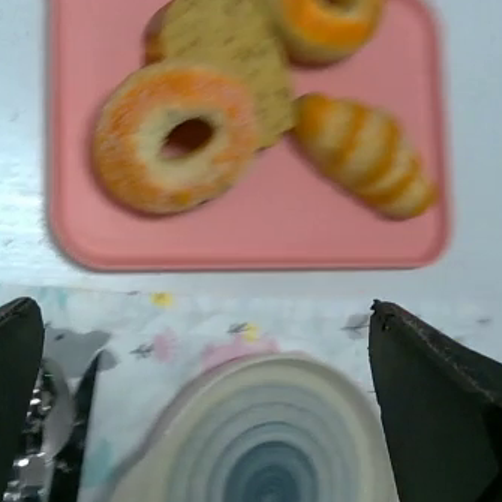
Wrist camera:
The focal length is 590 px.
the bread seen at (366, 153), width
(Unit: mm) 60 mm
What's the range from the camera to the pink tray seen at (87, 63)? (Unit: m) 0.360 m
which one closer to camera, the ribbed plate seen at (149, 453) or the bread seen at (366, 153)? the ribbed plate
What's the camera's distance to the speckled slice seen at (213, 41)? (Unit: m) 0.371 m
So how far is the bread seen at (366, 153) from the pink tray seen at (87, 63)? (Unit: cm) 19.2 cm
